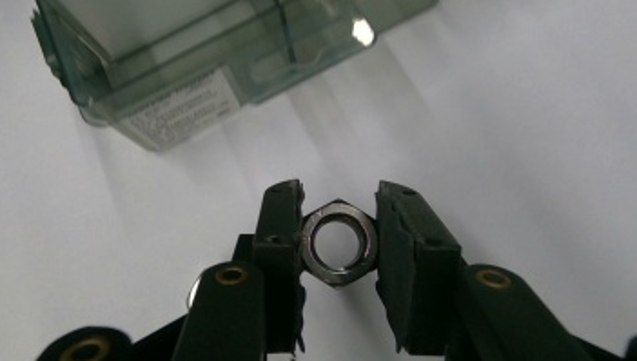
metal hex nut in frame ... Yes.
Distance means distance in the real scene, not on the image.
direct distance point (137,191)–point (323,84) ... 8.2 cm.
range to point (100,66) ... 15.0 cm.
